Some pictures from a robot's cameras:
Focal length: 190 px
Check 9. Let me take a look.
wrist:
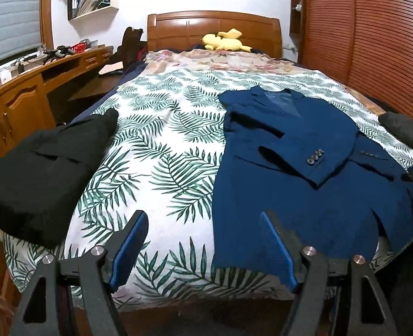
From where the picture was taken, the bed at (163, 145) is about 35.3 cm away.
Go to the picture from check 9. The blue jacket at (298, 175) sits 25.9 cm from the camera.
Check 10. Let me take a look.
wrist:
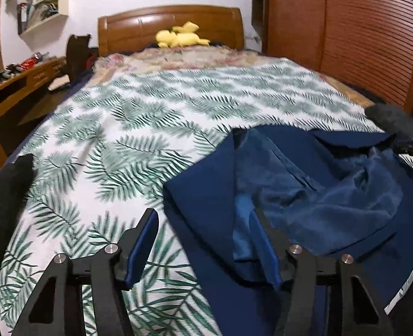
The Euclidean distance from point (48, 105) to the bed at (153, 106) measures 88.4 cm.
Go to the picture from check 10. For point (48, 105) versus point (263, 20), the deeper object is point (263, 20).
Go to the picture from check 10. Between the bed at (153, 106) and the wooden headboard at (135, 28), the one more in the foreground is the bed.
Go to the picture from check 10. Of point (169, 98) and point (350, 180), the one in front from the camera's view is point (350, 180).
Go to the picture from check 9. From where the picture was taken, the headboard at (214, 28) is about 139.9 cm away.
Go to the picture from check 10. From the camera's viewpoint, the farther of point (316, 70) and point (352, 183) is point (316, 70).
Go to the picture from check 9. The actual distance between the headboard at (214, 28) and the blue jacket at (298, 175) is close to 174.0 cm.
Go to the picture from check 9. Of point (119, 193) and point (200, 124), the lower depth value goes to point (119, 193).
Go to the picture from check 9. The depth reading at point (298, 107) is 52.4 cm.
